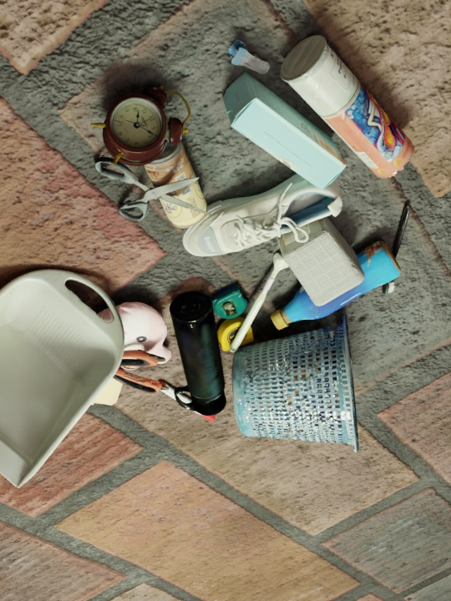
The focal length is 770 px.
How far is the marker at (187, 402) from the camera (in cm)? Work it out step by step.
Edge pixels: (159, 380), (215, 418)
Physical span parallel to the image plane ≈ 12.2 cm
Apparent span = √((215 − 159)² + (418 − 380)²) = 68 px
Depth = focal length × physical span ÷ apparent span = 770 × 12.2 ÷ 68 = 138.1 cm
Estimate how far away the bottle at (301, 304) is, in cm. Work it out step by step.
Edge pixels: (272, 323), (392, 256)
Physical span parallel to the image plane ≈ 21.9 cm
Apparent span = √((392 − 272)² + (323 − 256)²) = 137 px
Depth = focal length × physical span ÷ apparent span = 770 × 21.9 ÷ 137 = 123.1 cm
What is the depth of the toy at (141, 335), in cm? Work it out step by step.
Edge pixels: (136, 301), (136, 368)
Physical span parallel to the image plane ≈ 10.7 cm
Apparent span = 368 − 301 = 67 px
Depth = focal length × physical span ÷ apparent span = 770 × 10.7 ÷ 67 = 123.0 cm
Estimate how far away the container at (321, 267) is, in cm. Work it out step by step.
Edge pixels: (301, 226), (342, 294)
Physical span parallel to the image plane ≈ 12.1 cm
Apparent span = √((342 − 301)² + (294 − 226)²) = 79 px
Depth = focal length × physical span ÷ apparent span = 770 × 12.1 ÷ 79 = 117.9 cm
